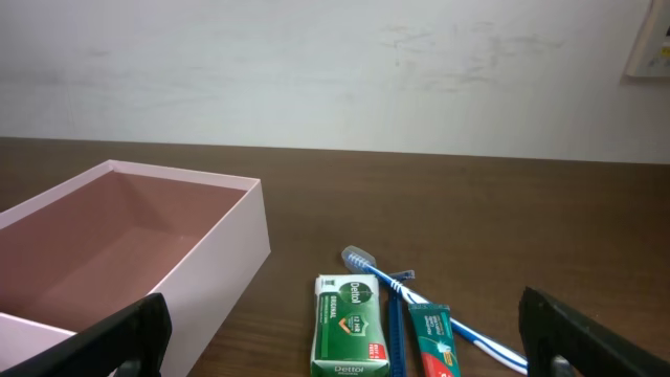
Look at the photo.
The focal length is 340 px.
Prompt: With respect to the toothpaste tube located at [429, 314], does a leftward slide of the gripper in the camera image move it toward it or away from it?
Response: Away from it

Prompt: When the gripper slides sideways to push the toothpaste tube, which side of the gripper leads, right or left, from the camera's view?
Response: Right

